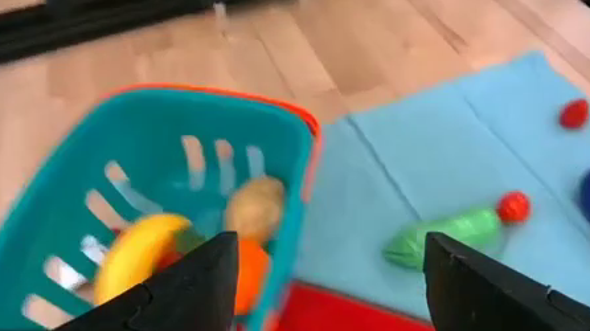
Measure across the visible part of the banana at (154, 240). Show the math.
Real span ≈ 7.6 cm
Edge pixels: (95, 281), (187, 219)
Span in pixels = sqrt((187 - 95)^2 + (281 - 219)^2) = 111 px
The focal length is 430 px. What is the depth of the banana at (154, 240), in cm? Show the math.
Distance = focal length * real span / span in pixels = 430 * 7.6 / 111 = 29.4 cm
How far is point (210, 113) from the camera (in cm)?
31.2
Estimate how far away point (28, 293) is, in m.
0.254
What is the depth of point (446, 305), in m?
0.091
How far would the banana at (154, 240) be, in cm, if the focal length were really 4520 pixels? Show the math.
Distance = focal length * real span / span in pixels = 4520 * 7.6 / 111 = 309.5 cm
